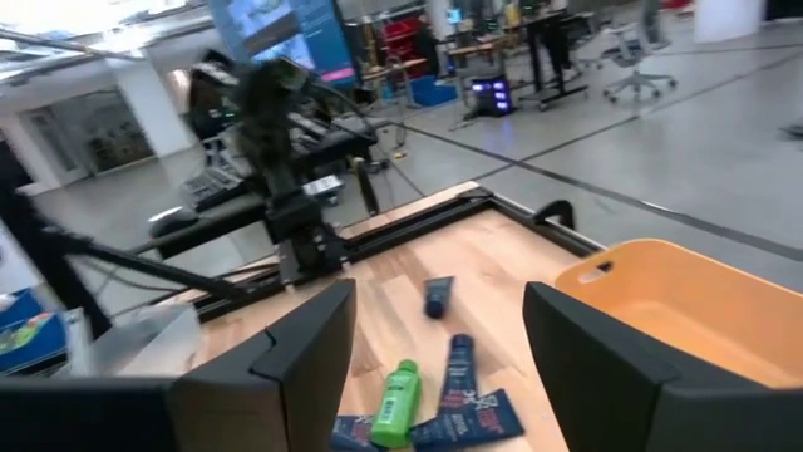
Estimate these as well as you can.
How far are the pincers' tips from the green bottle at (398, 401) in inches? About 13.5 inches
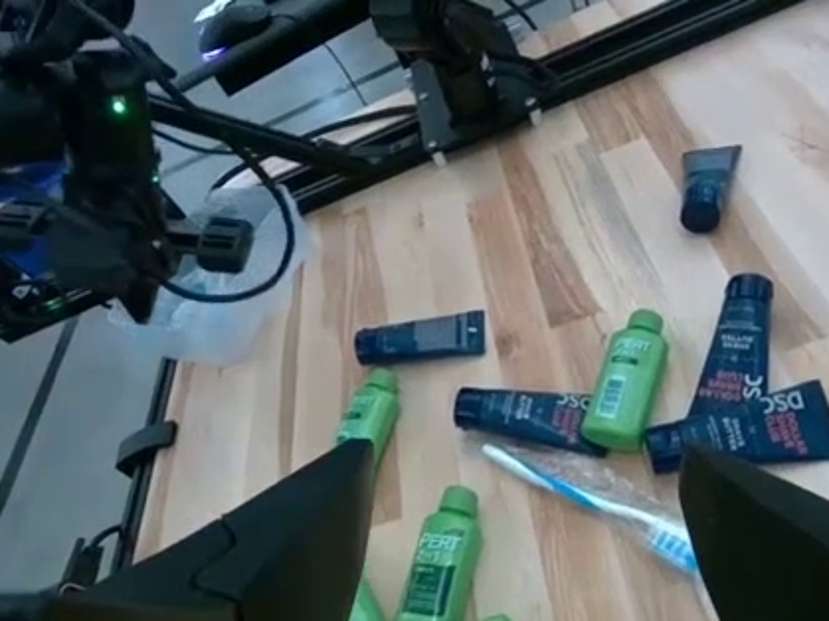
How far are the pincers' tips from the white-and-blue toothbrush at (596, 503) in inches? About 11.4 inches
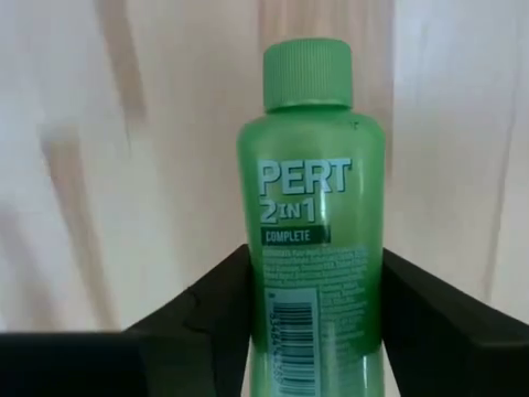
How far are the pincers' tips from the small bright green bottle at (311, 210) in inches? About 1.3 inches
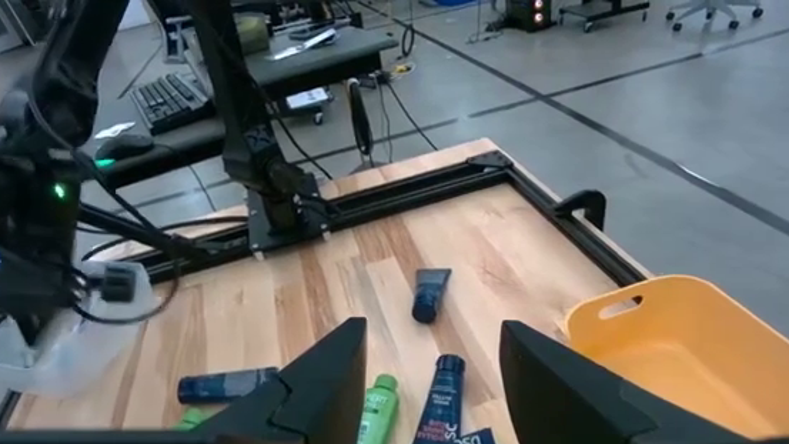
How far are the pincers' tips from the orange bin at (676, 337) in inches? About 17.4 inches
